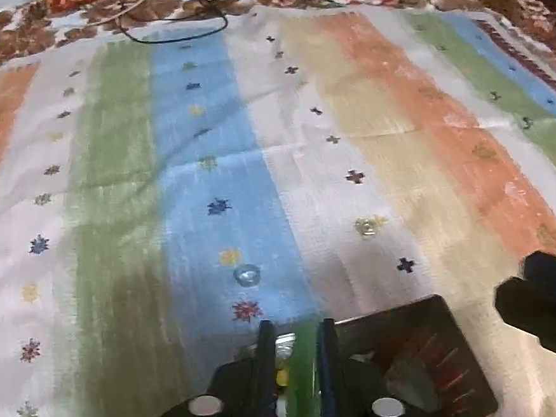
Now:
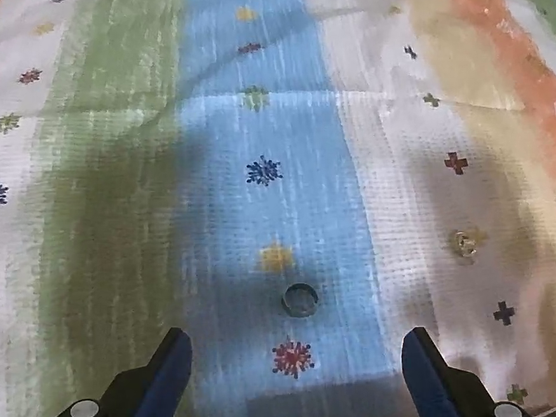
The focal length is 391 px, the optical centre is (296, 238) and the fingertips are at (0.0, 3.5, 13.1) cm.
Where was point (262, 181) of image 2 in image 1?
[217, 212]
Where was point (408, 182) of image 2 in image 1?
[318, 195]
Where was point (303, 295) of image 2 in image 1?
[250, 274]
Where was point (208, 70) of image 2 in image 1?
[174, 152]
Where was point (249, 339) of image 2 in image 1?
[216, 303]
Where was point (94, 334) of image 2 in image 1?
[115, 314]
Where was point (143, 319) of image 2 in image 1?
[148, 301]
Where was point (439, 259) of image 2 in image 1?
[346, 239]
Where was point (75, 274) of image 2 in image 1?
[100, 282]
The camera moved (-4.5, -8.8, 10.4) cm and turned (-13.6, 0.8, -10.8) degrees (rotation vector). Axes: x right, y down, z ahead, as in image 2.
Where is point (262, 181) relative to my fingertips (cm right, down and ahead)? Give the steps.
Match in image 1: (217, 212)
Lens distortion: small
With the camera's turn undone = (217, 212) rotated by (13.6, -0.8, 10.8) degrees = (223, 100)
Shift in y = 100 - 181 = -81 px
Pixels from centre = 100 - 238 = -138 px
Depth = (focal length * move down - pixels from centre * move ahead) / shift = (391 * (-8.8) - (-138) * 10.4) / (-81) = (-3440.8 - (-1435.2)) / (-81) = -2005.6 / (-81) = 24.8 cm
Right of the camera = (x - centre x) * depth / focal length = (262 - 296) * 24.8 / 391 = -2.2 cm
Down from the camera = (y - centre y) * depth / focal length = (181 - 238) * 24.8 / 391 = -3.6 cm
From the fingertips = (right, down, depth) - fingertips = (-2.2, -3.6, 24.8) - (0.0, 3.5, 13.1) = (-2.2, -7.1, 11.7) cm
Between the fingers? no
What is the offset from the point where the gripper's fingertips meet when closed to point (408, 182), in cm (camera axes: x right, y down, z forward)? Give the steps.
Match in image 1: (318, 195)
Lens distortion: small
With the camera's turn undone = (318, 195) rotated by (13.6, -0.8, 10.8) degrees = (331, 102)
Shift in y = 102 - 182 = -80 px
Pixels from centre = 102 - 238 = -136 px
Depth = (focal length * move down - pixels from centre * move ahead) / shift = (391 * (-8.8) - (-136) * 10.4) / (-80) = (-3440.8 - (-1414.4)) / (-80) = -2026.4 / (-80) = 25.3 cm
Right of the camera: about 7.5 cm
Down from the camera: about -3.7 cm
From the fingertips = (right, down, depth) - fingertips = (7.5, -3.7, 25.3) - (0.0, 3.5, 13.1) = (7.5, -7.2, 12.2) cm
Between the fingers? no
